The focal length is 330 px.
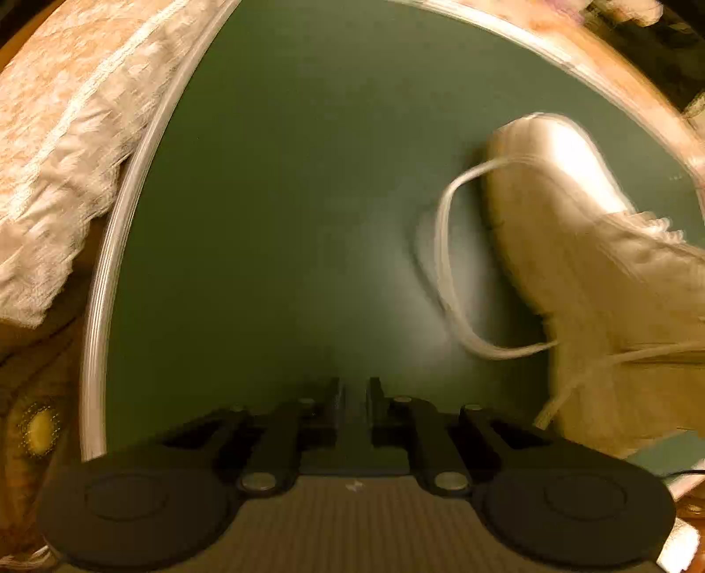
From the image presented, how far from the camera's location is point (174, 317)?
0.220 meters

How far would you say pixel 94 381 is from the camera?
0.199 meters

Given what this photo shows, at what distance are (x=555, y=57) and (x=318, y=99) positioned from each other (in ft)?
1.416

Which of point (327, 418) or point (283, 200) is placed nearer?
point (327, 418)

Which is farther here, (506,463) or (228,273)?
(228,273)

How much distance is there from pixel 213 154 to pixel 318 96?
0.363 feet

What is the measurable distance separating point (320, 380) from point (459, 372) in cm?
11.0

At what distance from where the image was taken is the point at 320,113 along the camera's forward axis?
257mm

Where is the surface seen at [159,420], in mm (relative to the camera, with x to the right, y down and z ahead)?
(-153, 90, 208)

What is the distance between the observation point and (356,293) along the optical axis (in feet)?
0.802

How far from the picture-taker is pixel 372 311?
0.245 m

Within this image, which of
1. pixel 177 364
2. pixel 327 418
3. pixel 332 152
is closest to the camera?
pixel 327 418

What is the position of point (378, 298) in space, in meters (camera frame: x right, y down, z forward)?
(0.016, -0.004, 0.247)

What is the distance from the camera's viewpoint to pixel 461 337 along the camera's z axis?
25.5 centimetres

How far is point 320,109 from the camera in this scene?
25.8cm

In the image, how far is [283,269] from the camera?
23.8cm

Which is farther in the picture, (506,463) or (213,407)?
(213,407)

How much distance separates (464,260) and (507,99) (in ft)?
0.736

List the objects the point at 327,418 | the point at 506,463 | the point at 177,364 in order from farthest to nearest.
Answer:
1. the point at 177,364
2. the point at 327,418
3. the point at 506,463

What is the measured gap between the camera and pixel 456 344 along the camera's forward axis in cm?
25.3

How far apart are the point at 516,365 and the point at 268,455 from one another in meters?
0.252

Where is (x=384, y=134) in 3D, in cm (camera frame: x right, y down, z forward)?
(2.3, -15.2, 26.4)
